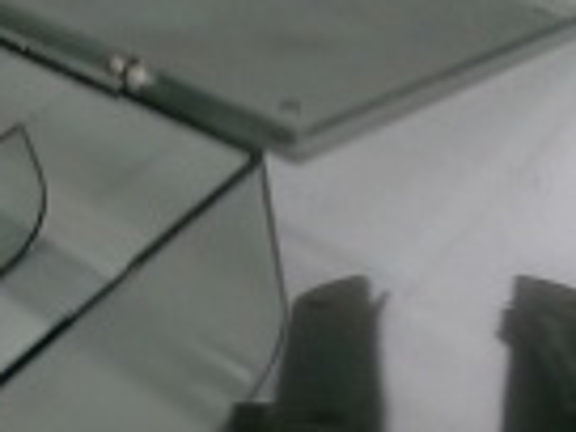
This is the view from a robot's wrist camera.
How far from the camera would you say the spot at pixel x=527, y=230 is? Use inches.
~6.9 inches.
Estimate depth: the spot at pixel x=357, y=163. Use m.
~0.195 meters.
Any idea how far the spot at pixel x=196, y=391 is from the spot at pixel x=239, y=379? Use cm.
~0.7 centimeters.
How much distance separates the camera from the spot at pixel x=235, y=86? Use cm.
~22.1 centimeters.
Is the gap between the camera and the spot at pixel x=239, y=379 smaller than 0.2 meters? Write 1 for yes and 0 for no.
1
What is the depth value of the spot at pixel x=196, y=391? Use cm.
~13.9 centimeters.
